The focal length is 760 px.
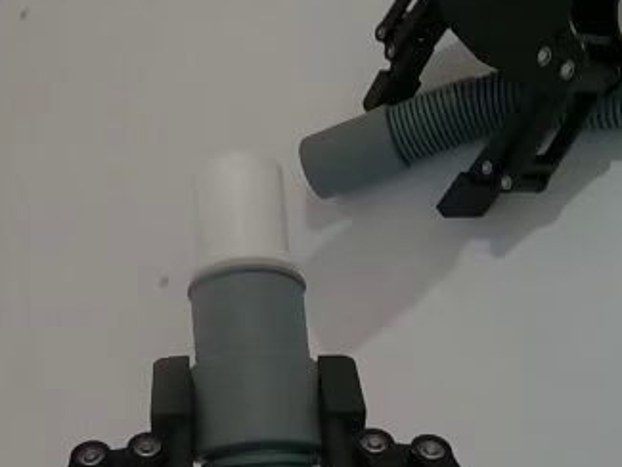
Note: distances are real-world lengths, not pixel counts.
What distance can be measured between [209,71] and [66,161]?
0.325ft

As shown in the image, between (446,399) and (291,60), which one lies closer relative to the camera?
(446,399)

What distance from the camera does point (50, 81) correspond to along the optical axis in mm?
467

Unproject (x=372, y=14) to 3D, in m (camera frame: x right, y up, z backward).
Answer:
(0.028, 0.103, -0.374)

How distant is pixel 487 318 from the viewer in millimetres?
282

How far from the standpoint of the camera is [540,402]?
0.26 meters

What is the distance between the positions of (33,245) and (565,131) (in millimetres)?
277

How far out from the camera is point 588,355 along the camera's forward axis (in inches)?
10.36

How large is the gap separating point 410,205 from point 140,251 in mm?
137

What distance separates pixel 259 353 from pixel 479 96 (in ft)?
0.56

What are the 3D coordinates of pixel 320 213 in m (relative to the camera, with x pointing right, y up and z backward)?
(0.004, 0.008, -0.334)

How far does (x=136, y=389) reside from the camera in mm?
331

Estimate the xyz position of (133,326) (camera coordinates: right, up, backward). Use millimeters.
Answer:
(-84, -44, -349)

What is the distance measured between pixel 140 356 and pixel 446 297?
0.14 m

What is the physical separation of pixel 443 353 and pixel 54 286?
0.690 ft

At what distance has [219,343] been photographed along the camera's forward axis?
0.15 metres

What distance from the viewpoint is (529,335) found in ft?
0.90

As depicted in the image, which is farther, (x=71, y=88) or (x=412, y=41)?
(x=71, y=88)

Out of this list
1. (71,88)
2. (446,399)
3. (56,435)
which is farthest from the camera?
(71,88)

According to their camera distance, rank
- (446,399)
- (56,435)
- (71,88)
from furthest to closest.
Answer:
1. (71,88)
2. (56,435)
3. (446,399)

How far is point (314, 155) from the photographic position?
1.040 feet

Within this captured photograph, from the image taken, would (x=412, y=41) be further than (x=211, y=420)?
Yes

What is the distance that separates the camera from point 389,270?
30.7cm
